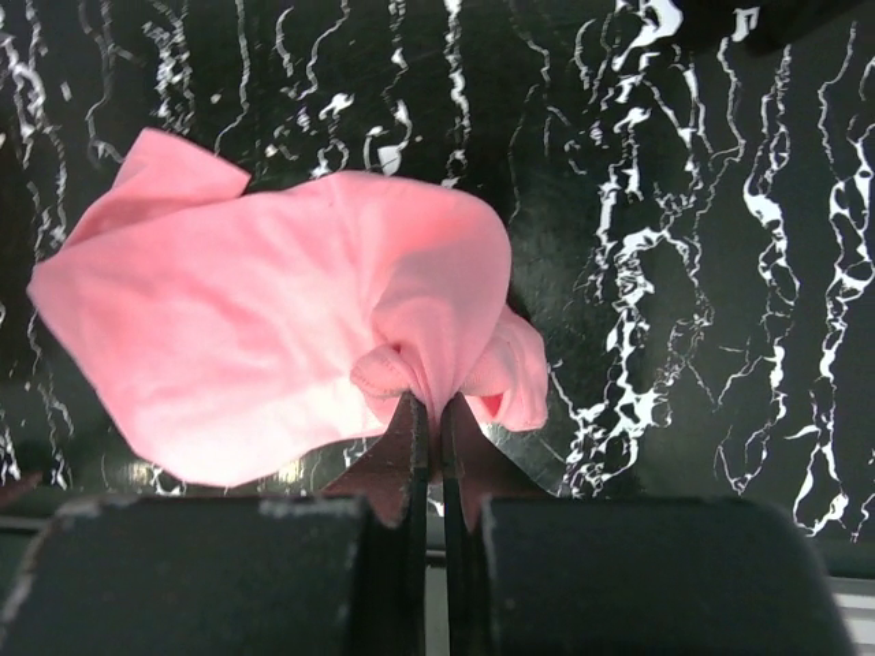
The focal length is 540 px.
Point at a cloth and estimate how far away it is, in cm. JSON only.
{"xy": [274, 342], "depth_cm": 35.4}
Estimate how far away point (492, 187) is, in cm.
35.1
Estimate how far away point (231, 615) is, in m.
0.030
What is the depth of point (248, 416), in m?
0.364
